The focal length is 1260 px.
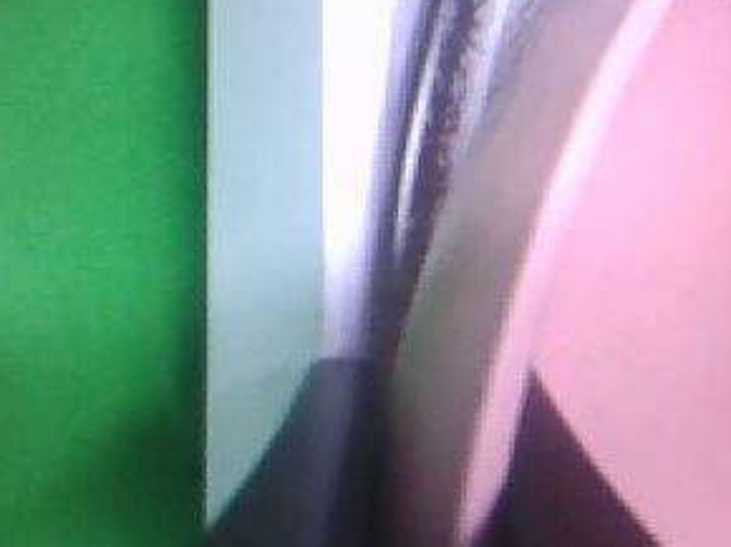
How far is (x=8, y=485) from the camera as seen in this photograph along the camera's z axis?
0.152 metres

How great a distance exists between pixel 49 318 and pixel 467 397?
0.235ft

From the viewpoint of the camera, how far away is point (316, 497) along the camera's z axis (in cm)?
9.2

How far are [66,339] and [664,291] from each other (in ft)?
0.232

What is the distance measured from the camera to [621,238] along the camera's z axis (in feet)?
0.462

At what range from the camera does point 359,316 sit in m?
0.117

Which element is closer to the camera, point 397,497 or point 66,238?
point 397,497

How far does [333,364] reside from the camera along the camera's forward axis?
0.382 ft

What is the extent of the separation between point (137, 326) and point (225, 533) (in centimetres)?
7.4

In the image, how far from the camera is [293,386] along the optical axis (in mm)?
121

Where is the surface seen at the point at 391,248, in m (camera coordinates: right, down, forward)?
(0.002, -0.002, 0.119)

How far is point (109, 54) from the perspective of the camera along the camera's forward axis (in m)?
0.153

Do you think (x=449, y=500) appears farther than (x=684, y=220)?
No

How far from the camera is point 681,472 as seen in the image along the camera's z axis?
15.2 cm

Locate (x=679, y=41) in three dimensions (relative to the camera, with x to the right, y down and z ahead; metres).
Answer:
(0.036, -0.026, 0.140)
